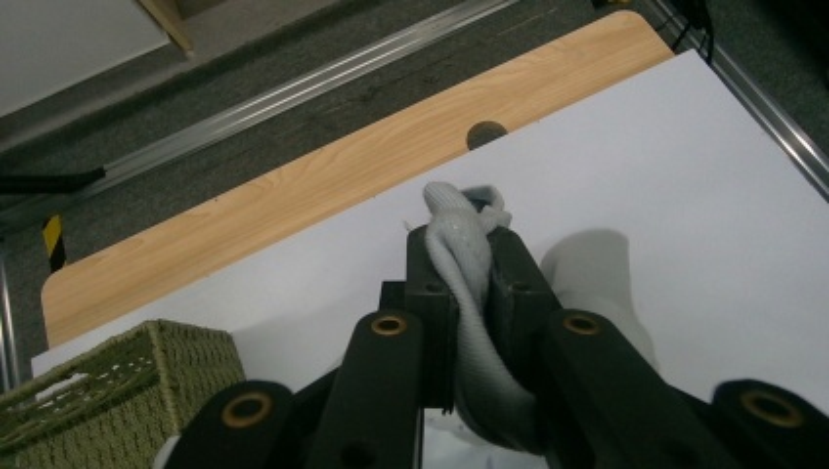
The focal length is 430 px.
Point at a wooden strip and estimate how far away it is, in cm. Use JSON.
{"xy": [343, 172], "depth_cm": 49.5}
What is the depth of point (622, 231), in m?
0.42
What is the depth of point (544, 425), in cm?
7.1
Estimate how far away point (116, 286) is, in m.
0.49
